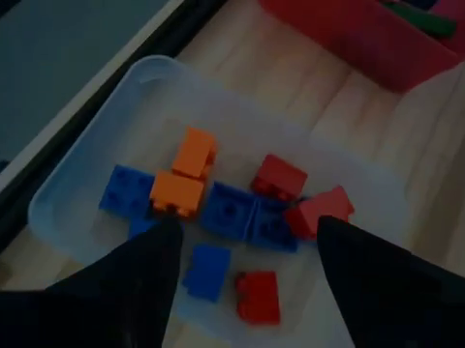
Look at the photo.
(1) If you want to line up with the red block seen at x=278, y=182, is it a left or a right move?
a) left
b) right
Solution: b) right
(2) Is the small blue cube seen at x=125, y=201 located at the right of the gripper, in this picture?
a) No
b) Yes
Solution: a) No
(3) Is the gripper to the left of the red bin seen at x=356, y=28 in the image?
a) Yes
b) No
Solution: a) Yes
(4) How far away along the pointing direction is the red block seen at x=278, y=182 from the gripper fingertips?
a) 10.0 centimetres
b) 15.4 centimetres
Solution: a) 10.0 centimetres
